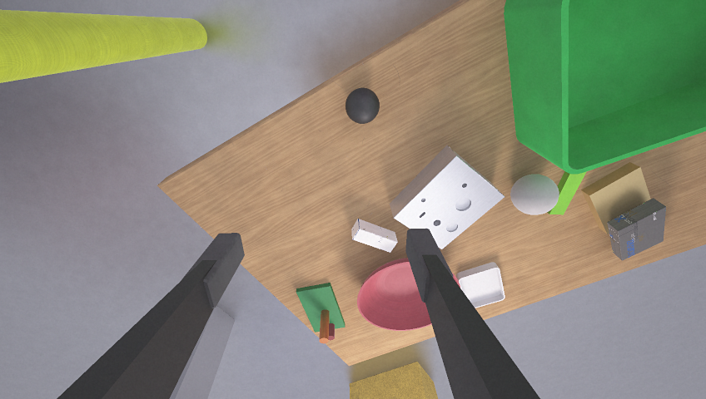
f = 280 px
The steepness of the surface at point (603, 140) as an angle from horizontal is 90°.
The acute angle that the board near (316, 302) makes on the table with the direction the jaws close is 79°.
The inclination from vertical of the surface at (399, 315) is 43°.
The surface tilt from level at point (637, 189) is 0°.
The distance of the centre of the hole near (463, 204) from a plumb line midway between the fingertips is 9 in.
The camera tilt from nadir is 32°.
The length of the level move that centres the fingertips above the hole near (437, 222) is 9 in.
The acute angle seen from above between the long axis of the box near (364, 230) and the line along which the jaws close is 26°.
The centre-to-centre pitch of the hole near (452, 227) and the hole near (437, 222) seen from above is 1 in.
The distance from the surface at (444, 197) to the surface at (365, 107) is 6 in.
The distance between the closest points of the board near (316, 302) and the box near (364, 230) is 5 in.
